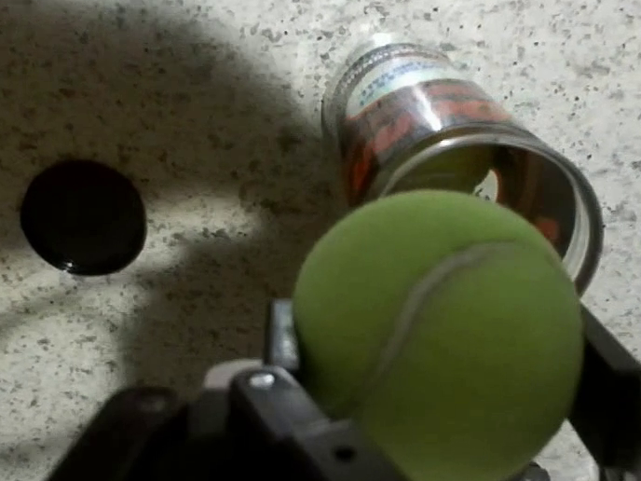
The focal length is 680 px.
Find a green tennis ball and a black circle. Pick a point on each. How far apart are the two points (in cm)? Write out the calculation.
Green tennis ball: at (437, 305), depth ≈ 13.7 cm
Black circle: at (81, 202), depth ≈ 42.8 cm
Difference across the image ≈ 16.8 cm
Depth difference = 42.8 − 13.7 = 29.1 cm
Total distance = √(difference across the image² + depth difference²) = √(16.8² + 29.1²) = 33.6 cm
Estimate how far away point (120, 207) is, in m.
0.43
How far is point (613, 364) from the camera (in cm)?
13.2
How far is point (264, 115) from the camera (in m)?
0.42
